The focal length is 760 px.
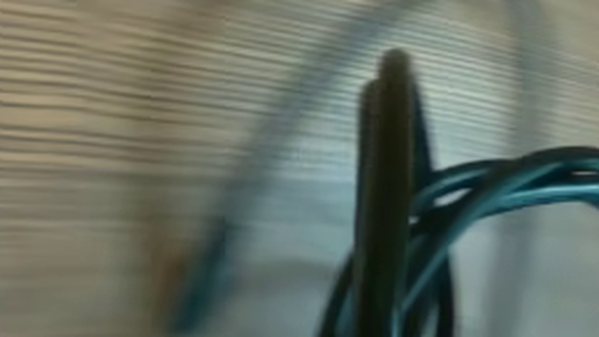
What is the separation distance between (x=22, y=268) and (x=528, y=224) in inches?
8.07

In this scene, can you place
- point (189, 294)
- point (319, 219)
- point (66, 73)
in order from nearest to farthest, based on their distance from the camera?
point (66, 73) < point (189, 294) < point (319, 219)

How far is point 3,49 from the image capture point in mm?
200

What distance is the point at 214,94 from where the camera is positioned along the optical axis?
23.3 cm

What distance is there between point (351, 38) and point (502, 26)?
75 mm

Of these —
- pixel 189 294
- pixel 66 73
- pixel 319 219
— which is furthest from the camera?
pixel 319 219

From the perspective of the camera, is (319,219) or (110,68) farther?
(319,219)

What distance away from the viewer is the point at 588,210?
343 millimetres

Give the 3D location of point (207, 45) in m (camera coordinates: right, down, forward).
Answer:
(-0.027, -0.037, 0.229)

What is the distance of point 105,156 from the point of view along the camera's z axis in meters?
0.22

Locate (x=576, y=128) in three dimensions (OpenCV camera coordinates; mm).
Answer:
(125, -18, 329)

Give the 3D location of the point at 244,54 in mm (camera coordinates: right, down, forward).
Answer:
(-16, -35, 236)

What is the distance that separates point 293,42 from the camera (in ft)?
0.80

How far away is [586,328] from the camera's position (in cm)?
35.6

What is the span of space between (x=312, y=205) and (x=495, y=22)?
107mm

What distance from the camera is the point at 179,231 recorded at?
0.23 meters

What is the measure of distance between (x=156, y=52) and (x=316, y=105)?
5.8 cm

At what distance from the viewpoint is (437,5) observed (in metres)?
0.28

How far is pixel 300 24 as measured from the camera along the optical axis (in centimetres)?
24.5

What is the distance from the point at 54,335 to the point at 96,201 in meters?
0.04

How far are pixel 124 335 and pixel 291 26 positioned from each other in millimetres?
107

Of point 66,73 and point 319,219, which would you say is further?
point 319,219
